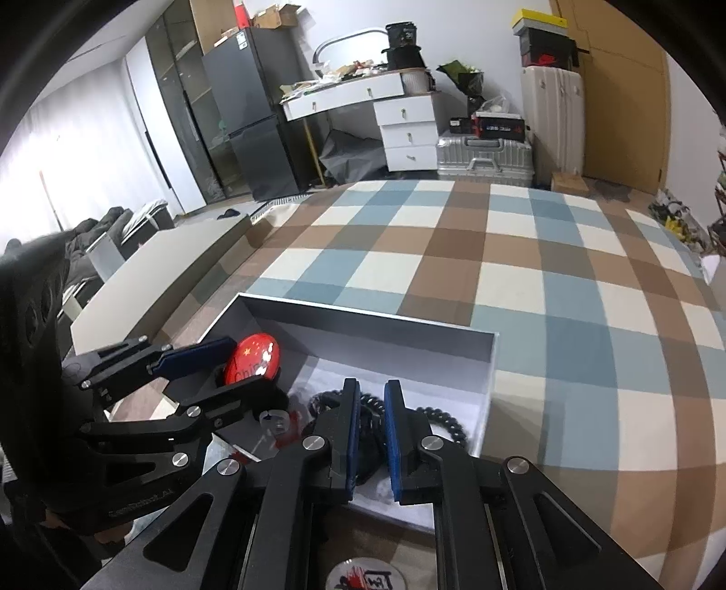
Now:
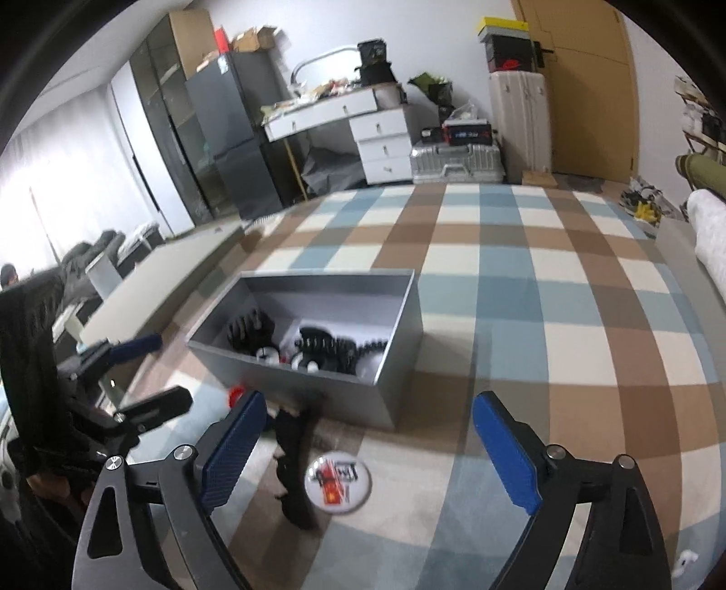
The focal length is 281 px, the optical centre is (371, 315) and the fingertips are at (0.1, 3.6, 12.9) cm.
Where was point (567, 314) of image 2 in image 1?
[641, 377]
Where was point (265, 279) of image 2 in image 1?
[273, 304]
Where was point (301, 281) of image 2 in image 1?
[328, 315]
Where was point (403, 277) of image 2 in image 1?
[482, 335]
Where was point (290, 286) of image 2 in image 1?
[309, 318]
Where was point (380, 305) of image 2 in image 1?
[444, 364]
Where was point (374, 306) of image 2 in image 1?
[435, 364]
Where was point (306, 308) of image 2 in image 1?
[331, 349]
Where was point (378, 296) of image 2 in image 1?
[442, 353]
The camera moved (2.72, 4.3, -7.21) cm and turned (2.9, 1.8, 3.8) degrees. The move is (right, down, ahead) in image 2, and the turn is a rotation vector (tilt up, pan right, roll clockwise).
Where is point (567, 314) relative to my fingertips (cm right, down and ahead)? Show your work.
Match in image 1: (641, 377)
Lens distortion: too large to triangulate
Depth by eye ≈ 21.5 cm
Right of the camera ≈ 18.4 cm
Down from the camera ≈ -0.1 cm
From the fingertips = (right, down, depth) − fingertips = (18.4, -0.1, 21.5) − (0.1, 3.6, 12.9) = (18.3, -3.7, 8.6) cm
Would the fingertips close on that exact spot? no
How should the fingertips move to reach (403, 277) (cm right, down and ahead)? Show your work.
Match in image 1: (482, 335)
Lens distortion: small
Corrected for the turn = (482, 335) rotated by (-2.9, -1.8, -3.8) degrees = (474, 342)
Disparity in x = 474 − 403 = 71 px
Pixels from centre = 474 − 371 = 103 px
Depth = (focal length × move right − pixels from centre × move ahead) / disparity = (281 × 2.72 − 103 × (-7.21)) / 71 = (764.32 − (-742.63)) / 71 = 1506.95 / 71 = 21.2 cm
Right of the camera = (x − centre x) × depth / focal length = (403 − 371) × 21.2 / 281 = 2.4 cm
Down from the camera = (y − centre y) × depth / focal length = (277 − 315) × 21.2 / 281 = -2.9 cm
From the fingertips = (right, down, depth) − fingertips = (2.4, -2.9, 21.2) − (0.1, 3.6, 12.9) = (2.3, -6.5, 8.3) cm
Would the fingertips close on that exact spot? no
